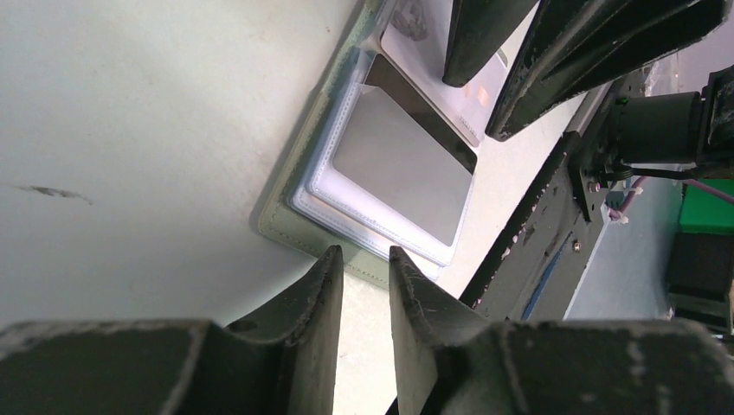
the point at (439, 207) depth: 18 cm
depth of the point at (336, 279): 12 cm
the point at (652, 284) z distance from camera: 56 cm
the point at (529, 67) z-depth: 12 cm
farther target (the point at (452, 156), the point at (378, 18)): the point at (452, 156)
camera range to the point at (563, 42): 11 cm
